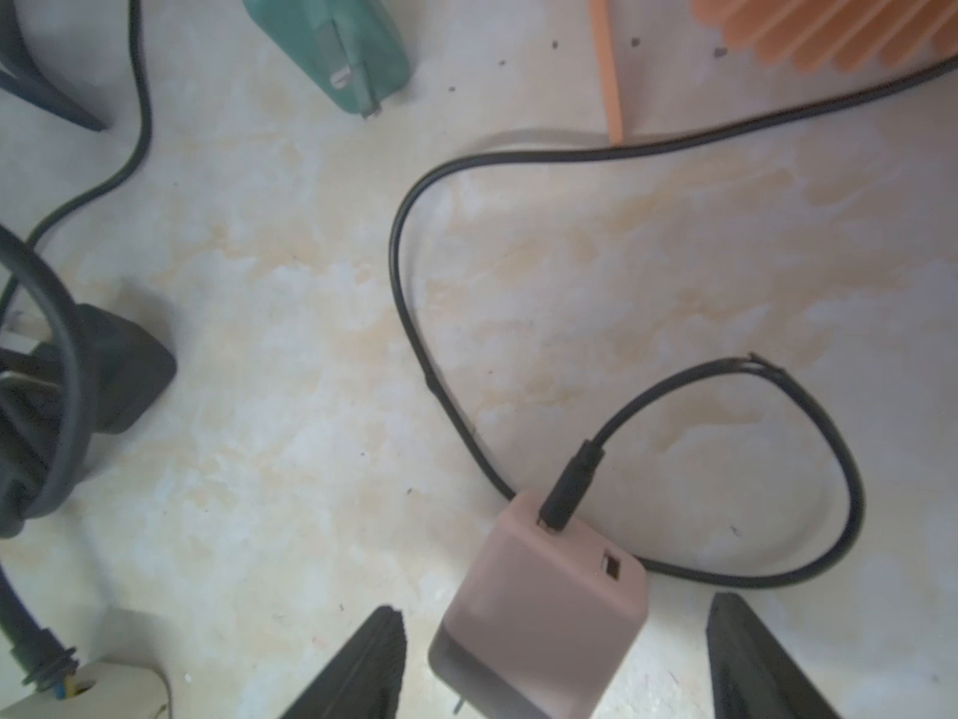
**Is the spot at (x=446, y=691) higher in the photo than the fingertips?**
no

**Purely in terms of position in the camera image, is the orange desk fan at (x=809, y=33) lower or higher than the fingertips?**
higher

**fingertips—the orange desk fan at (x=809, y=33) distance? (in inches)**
5.4

